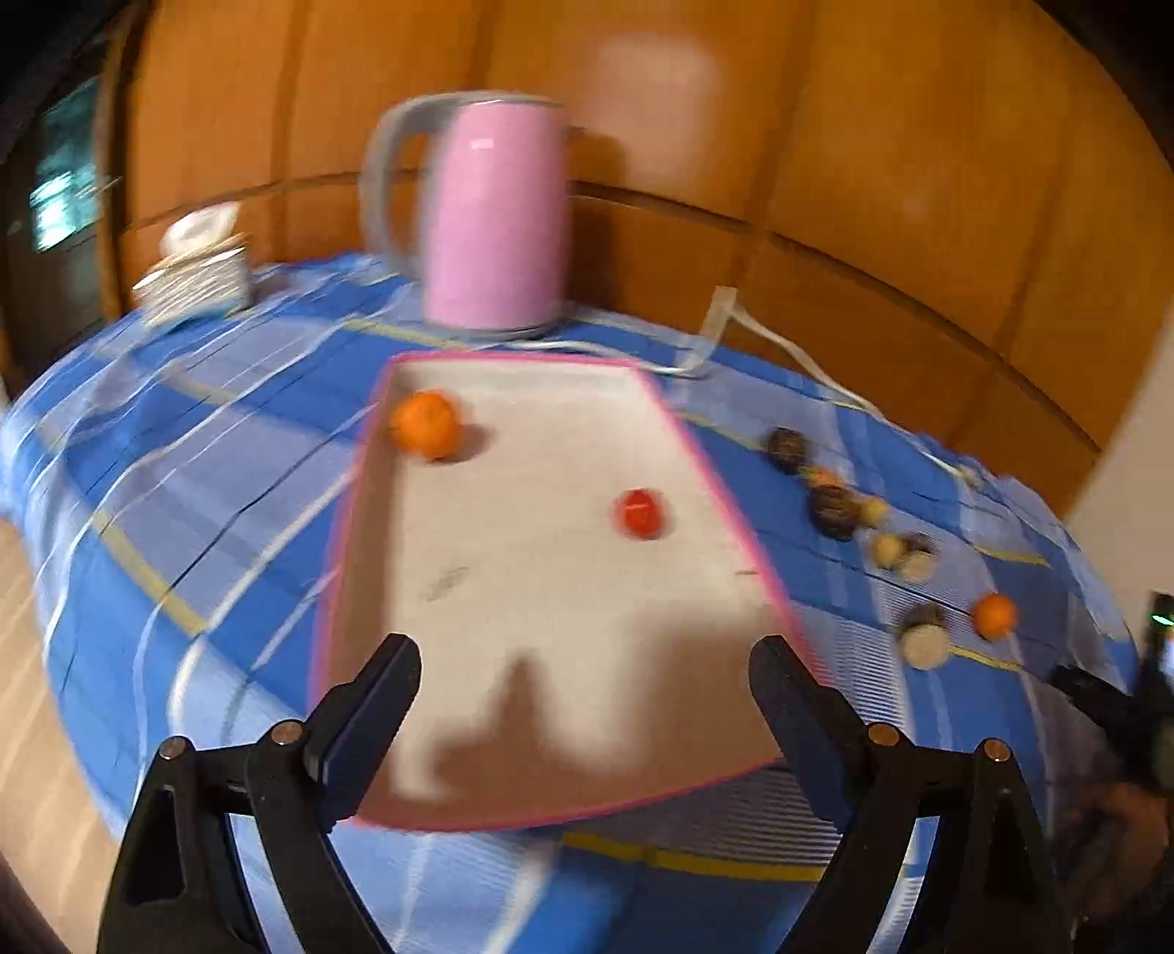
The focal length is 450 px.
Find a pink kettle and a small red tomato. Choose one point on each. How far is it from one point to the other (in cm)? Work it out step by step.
Pink kettle: pixel (491, 233), depth: about 33.0 cm
Small red tomato: pixel (637, 511), depth: about 23.0 cm
Offset across the image: about 26.2 cm
Depth offset = 33.0 - 23.0 = 10.0 cm
Distance = sqrt(offset across the image^2 + depth offset^2) = sqrt(26.2^2 + 10.0^2) = 28.0 cm
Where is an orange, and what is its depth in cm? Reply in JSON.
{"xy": [425, 422], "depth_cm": 24.0}
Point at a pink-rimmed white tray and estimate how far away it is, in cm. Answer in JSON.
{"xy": [585, 654], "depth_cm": 18.7}
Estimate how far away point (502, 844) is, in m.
0.126
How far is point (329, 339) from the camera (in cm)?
37.5
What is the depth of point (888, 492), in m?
0.360
